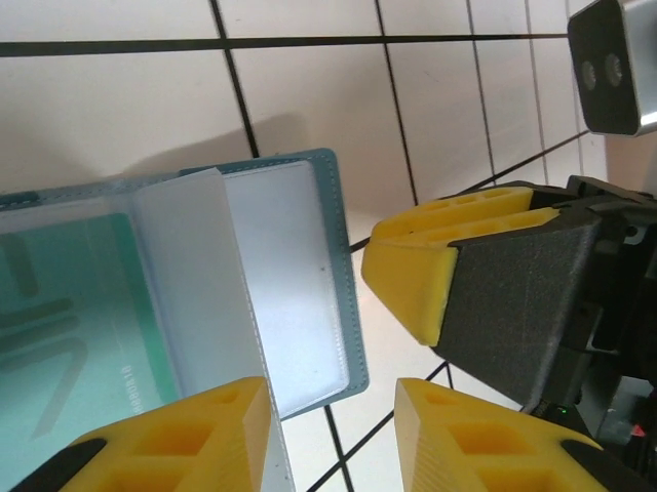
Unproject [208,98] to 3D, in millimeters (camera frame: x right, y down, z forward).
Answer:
(-45, -57, 154)

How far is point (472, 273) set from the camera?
0.12 meters

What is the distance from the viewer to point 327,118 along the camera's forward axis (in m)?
0.19

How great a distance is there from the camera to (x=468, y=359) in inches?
4.87

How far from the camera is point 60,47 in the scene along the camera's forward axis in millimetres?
122

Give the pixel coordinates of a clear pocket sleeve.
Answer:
[195,296]

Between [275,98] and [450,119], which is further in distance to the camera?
[450,119]

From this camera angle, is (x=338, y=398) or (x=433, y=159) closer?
(x=338, y=398)

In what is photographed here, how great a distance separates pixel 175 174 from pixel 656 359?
15.8 centimetres

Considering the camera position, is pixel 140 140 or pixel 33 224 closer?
pixel 33 224

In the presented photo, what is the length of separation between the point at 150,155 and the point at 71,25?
44 mm

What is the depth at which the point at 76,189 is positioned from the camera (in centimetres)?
12.5

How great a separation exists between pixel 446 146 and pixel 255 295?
0.17 meters

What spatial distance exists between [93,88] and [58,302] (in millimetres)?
68

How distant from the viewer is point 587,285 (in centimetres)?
11.5

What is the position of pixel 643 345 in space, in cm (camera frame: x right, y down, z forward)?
(8.7, 2.7, 11.1)

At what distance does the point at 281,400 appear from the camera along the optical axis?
16.2cm

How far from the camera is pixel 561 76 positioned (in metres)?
0.39
